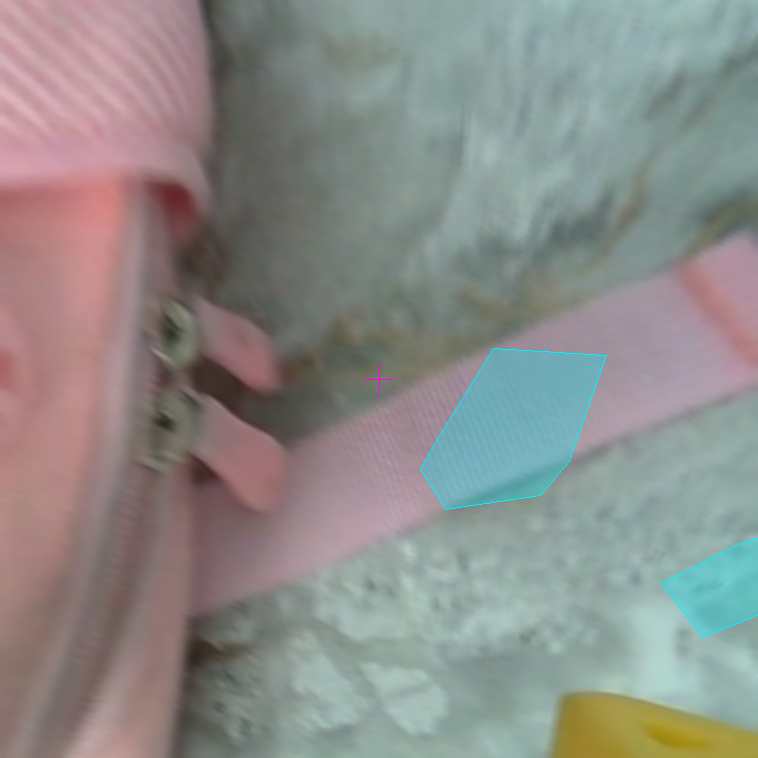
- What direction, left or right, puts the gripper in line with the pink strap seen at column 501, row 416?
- Right, judging by the image.
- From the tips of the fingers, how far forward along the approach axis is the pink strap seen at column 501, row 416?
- The pink strap seen at column 501, row 416: 8.7 cm.
